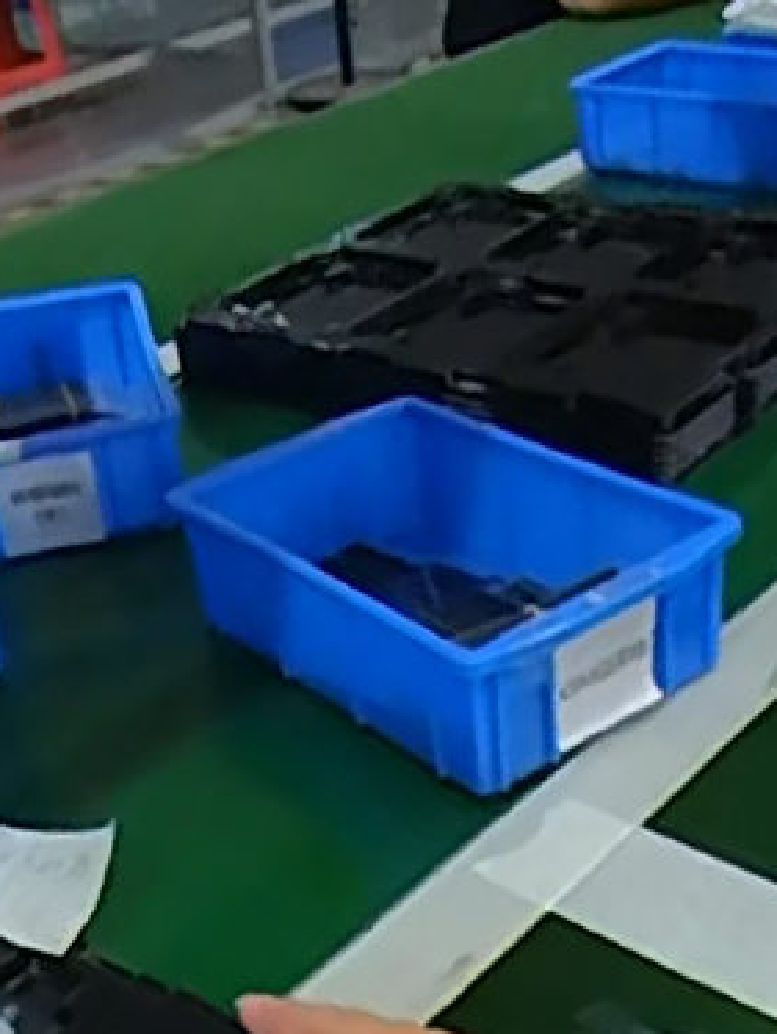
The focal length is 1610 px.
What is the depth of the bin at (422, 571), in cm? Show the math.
Opposite edges: (170, 497), (693, 682)
Real size ≈ 21.5 cm
Size in the image = √((693 − 170)² + (682 − 497)²) = 555 px
Distance = focal length × real size ÷ size in the image = 1610 × 21.5 ÷ 555 = 62.4 cm
